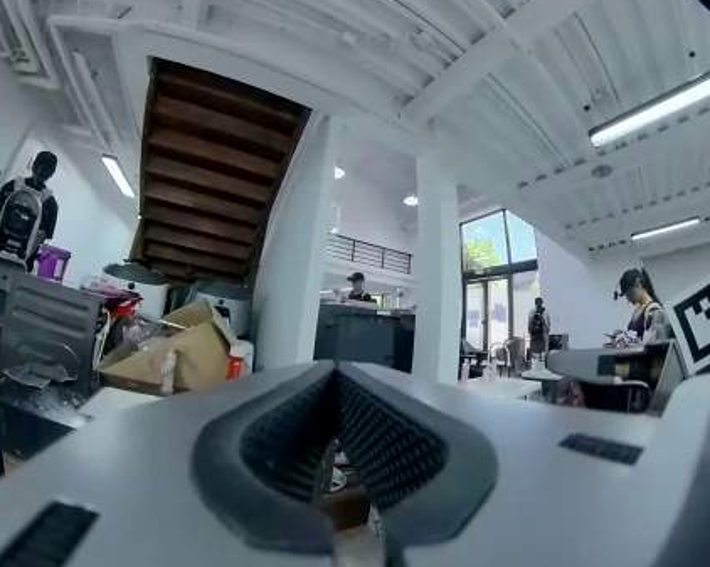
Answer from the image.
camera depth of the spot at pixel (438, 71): 1.37 m.
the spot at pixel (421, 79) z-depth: 1.46 m.
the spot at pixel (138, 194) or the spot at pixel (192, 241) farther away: The spot at pixel (192, 241).
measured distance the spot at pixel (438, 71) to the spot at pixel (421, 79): 0.14 m.
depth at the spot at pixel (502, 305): 6.80 m.
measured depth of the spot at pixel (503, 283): 6.82 m.
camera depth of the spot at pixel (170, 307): 2.25 m.
